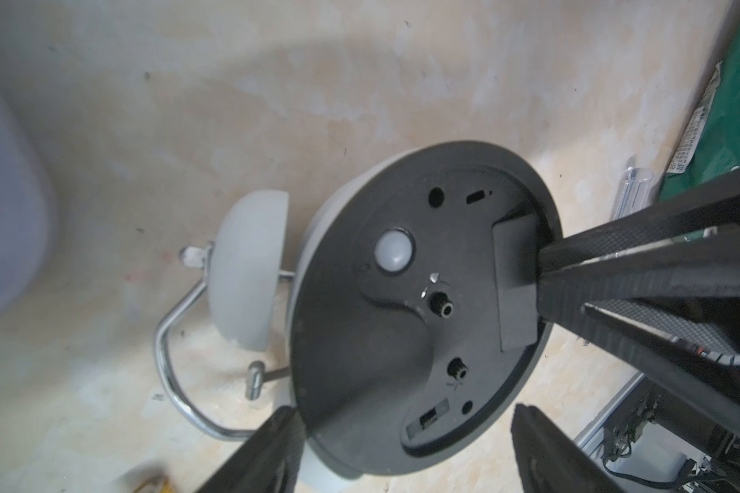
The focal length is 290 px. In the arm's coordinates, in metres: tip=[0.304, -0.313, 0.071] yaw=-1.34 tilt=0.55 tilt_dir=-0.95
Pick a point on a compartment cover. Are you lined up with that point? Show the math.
Compartment cover: at (512, 286)
Where the gripper would land: (343, 331)
Error right in the image ≈ 0.041 m
Error up in the image ≈ 0.036 m
Image right, in the arm's axes = (cos(yaw), sin(yaw)) = (cos(-1.34), sin(-1.34)) = (0.229, -0.973)
Image up, in the arm's axes = (-sin(yaw), cos(yaw)) = (0.973, 0.229)
Move = error right * image right + error up * image up = 0.041 * (0.229, -0.973) + 0.036 * (0.973, 0.229) = (0.044, -0.032) m
Target = tip + move = (0.304, -0.313) + (0.044, -0.032) = (0.348, -0.345) m
Distance to move = sqrt(0.044^2 + (-0.032)^2) = 0.054 m
Lined up (within 0.02 m)? 0.054 >= 0.02, so no
